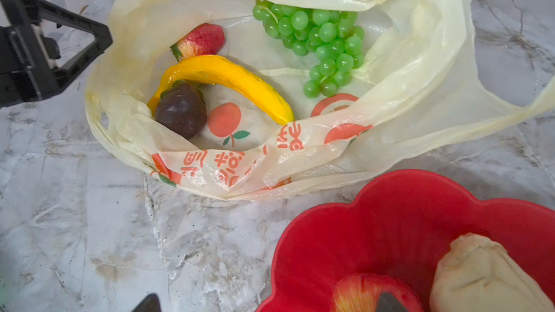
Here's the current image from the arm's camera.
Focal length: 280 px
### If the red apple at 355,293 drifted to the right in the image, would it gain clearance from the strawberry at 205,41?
Yes

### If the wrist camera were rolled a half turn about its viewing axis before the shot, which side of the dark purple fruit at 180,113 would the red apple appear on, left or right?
Left

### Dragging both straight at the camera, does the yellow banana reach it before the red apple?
No

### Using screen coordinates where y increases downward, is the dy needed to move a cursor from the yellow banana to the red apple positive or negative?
Positive

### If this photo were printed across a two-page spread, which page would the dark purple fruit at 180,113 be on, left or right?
Left

